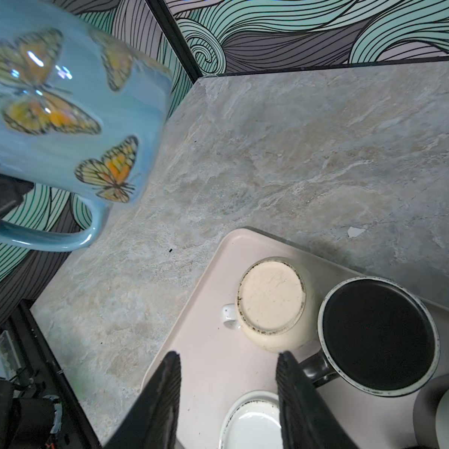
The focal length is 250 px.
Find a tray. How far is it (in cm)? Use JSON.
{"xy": [228, 368], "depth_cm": 31.7}
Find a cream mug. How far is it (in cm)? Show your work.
Position in the image: (272, 311)
Edge pixels: (255, 344), (301, 266)
Apparent span = sqrt((301 - 255)^2 + (344 - 266)^2) = 91 px
True span: about 8.0 cm
Distance = focal length * true span / apparent span = 250 * 8.0 / 91 = 22.0 cm
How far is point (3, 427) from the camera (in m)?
0.312
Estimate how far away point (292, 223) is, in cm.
37.8
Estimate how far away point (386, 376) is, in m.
0.175
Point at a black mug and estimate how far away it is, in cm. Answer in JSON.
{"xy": [377, 328], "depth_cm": 19.1}
